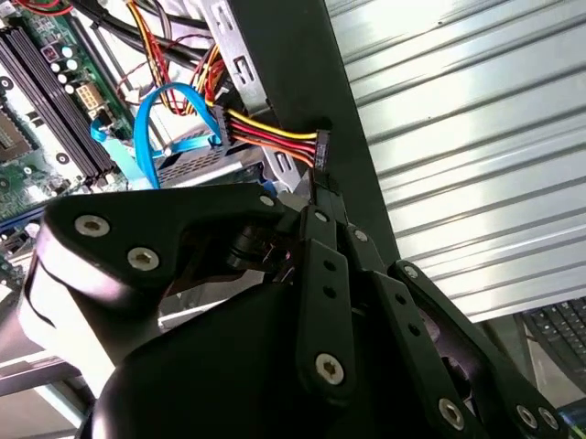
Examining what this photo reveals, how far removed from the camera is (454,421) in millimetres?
66

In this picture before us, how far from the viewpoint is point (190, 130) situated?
1.111 feet

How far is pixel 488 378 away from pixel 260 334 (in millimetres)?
61

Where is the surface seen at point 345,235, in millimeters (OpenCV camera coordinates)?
(19, 6, 126)

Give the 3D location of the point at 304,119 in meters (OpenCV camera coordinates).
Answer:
(0.006, -0.046, 0.168)

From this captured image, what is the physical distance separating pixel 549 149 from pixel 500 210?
0.077 meters

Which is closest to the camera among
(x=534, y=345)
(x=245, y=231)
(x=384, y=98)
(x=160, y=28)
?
(x=245, y=231)

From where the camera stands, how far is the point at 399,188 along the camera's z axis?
0.383 metres

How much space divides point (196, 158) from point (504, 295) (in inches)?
16.50

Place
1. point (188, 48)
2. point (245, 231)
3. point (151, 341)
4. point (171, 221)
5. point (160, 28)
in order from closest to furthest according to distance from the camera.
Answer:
1. point (151, 341)
2. point (171, 221)
3. point (245, 231)
4. point (188, 48)
5. point (160, 28)

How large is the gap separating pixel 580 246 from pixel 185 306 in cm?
44.5

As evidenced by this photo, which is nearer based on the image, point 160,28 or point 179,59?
point 179,59

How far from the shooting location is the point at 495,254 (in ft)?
1.395

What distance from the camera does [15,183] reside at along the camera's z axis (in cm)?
36.3

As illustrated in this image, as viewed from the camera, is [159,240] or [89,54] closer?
[159,240]

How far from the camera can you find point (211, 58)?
0.240m

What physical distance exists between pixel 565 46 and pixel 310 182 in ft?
1.005

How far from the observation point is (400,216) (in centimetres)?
40.1

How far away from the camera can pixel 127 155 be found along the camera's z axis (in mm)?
144

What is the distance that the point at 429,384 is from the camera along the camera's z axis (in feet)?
0.234

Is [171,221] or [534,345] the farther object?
[534,345]

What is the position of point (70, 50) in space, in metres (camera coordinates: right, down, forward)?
(-0.180, -0.136, 0.291)

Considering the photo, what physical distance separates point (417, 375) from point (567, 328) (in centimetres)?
65.1
